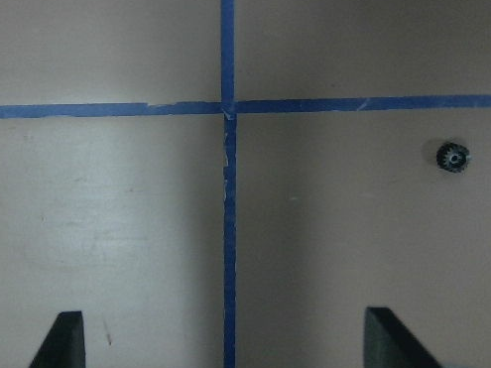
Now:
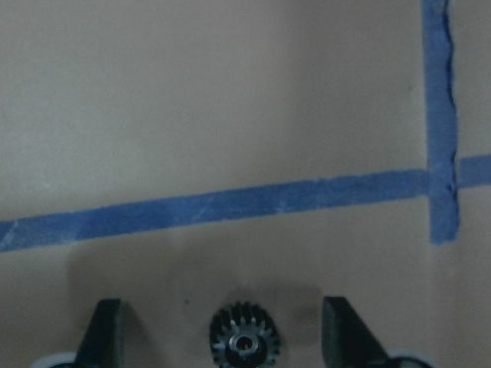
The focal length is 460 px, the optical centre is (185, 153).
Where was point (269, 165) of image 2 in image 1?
[476, 84]
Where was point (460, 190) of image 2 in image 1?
out of view
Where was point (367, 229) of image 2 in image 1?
out of view
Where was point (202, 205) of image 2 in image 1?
[445, 99]
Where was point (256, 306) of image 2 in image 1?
[460, 145]
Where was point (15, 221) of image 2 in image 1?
[368, 98]
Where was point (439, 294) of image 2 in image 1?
out of view
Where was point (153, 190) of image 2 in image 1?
[426, 90]
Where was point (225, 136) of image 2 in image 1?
[460, 70]
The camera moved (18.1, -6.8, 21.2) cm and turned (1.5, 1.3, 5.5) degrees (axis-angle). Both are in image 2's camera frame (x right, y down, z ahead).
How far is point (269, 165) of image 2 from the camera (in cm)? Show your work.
Match in image 1: (476, 84)
Lens distortion: small
Without the rotation = (476, 84) rotated by (-1.5, -1.3, -5.5) degrees = (453, 71)
Disparity in x = 453 - 269 = 184 px
Pixels from centre = 453 - 185 = 268 px
Depth = (focal length × move right - pixels from centre × move ahead) / disparity = (460 × 18.1 - 268 × 21.2) / 184 = (8326 - 5681.6) / 184 = 2644.4 / 184 = 14.4 cm
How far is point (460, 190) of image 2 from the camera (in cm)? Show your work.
Match in image 1: out of view, so can't triangulate
Depth ≈ 14.8 cm
